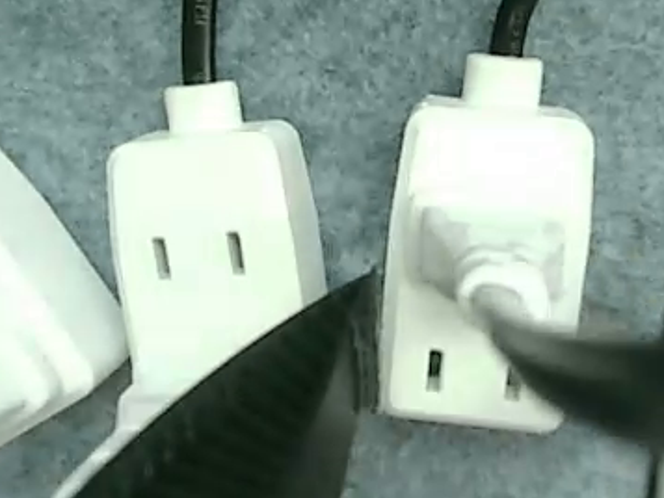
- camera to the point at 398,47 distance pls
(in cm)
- Approximately 13.3 centimeters.
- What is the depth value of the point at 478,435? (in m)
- Approximately 0.153 meters.
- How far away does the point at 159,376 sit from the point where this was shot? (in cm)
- Approximately 13.4 centimeters.
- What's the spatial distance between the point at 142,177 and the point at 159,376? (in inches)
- Approximately 1.2 inches.
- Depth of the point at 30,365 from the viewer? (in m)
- Approximately 0.136 meters.
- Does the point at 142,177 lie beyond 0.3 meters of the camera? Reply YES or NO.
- NO.
